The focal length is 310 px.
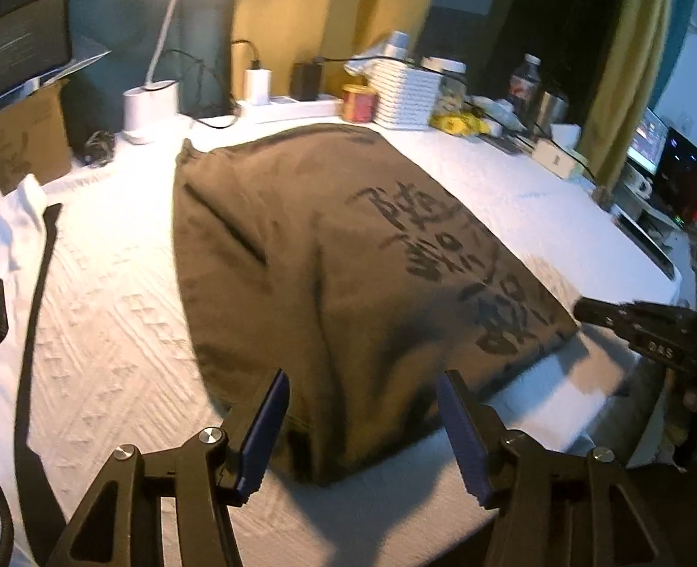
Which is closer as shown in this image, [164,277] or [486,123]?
[164,277]

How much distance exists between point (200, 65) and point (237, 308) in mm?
442

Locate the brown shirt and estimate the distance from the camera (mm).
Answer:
(345, 276), 184 mm

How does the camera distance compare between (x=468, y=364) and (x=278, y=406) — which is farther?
(x=468, y=364)

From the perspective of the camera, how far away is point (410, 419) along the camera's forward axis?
0.133m

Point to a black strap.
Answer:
(36, 295)

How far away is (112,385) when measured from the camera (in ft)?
0.425

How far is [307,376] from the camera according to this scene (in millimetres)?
135

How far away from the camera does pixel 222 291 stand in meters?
0.179

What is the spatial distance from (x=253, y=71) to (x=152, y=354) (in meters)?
0.436

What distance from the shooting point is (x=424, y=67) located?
0.414 metres

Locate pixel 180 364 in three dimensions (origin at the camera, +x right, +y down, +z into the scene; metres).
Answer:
(-0.094, 0.044, 0.150)

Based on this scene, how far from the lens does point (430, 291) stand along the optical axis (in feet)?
0.618

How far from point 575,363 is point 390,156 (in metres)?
0.294

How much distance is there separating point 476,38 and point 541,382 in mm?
1074

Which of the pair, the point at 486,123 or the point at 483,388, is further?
the point at 486,123

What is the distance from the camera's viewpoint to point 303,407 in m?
0.127

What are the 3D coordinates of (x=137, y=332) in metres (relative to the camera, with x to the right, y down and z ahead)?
(-0.129, 0.028, 0.156)

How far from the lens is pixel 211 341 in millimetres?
152

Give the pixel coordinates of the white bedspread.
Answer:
(102,327)
